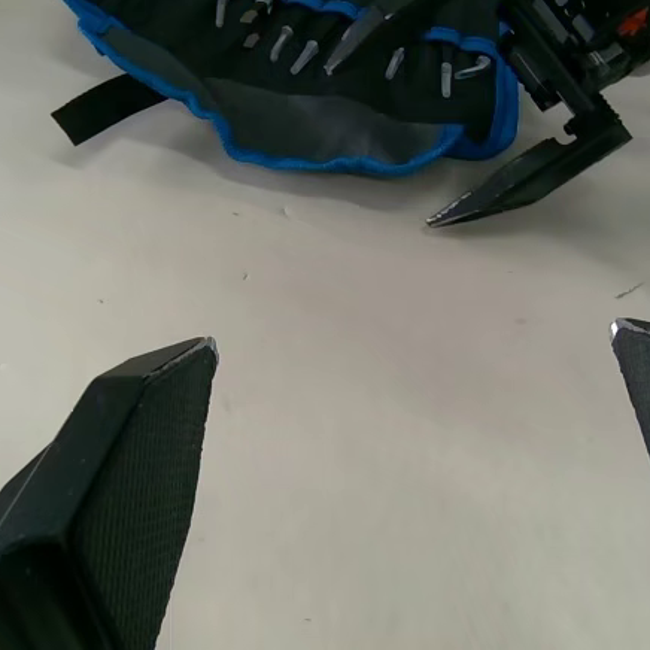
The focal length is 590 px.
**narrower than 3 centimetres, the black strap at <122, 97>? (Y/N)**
Y

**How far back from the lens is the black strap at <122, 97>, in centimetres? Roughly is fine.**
Roughly 24 centimetres

